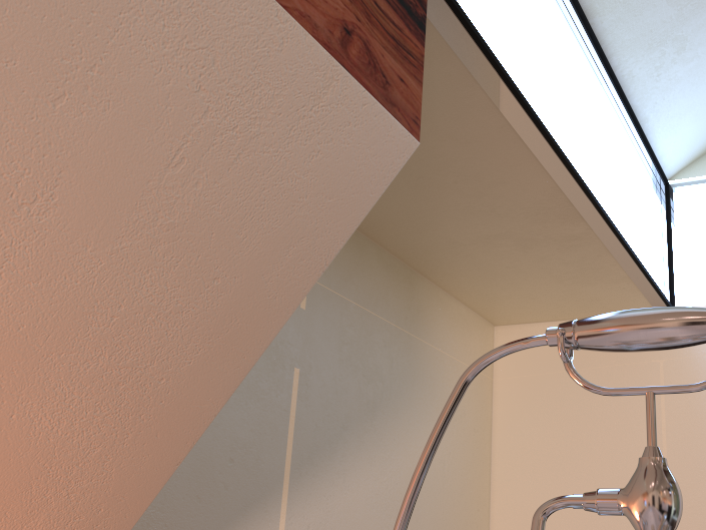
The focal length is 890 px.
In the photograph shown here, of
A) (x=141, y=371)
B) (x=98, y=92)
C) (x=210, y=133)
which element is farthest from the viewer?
(x=141, y=371)

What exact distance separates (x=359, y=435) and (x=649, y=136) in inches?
68.7

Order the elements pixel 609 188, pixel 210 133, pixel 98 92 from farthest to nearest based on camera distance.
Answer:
pixel 609 188, pixel 210 133, pixel 98 92

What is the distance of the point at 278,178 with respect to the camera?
141cm

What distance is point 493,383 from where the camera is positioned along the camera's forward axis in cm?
397

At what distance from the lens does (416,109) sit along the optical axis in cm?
162

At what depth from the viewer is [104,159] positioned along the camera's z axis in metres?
1.18

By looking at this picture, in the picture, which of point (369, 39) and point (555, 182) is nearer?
point (369, 39)

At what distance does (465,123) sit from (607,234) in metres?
0.88

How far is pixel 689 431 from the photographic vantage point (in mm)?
3475

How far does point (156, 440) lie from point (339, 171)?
557mm

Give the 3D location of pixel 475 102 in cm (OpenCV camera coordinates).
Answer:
(30, -39, 219)

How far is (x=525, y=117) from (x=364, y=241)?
0.96 metres

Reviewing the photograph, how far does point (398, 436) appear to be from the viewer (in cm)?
310

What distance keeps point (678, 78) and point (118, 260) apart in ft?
8.83

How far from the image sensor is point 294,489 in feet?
8.25

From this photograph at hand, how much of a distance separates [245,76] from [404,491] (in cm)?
214

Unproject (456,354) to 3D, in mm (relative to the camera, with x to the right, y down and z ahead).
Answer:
(427, 369, 3643)

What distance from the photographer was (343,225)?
5.17 feet

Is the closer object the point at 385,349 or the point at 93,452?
the point at 93,452

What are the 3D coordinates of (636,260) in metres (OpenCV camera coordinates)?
(1.01, -0.01, 3.14)

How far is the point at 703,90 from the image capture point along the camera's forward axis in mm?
3489

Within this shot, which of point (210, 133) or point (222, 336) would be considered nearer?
point (210, 133)
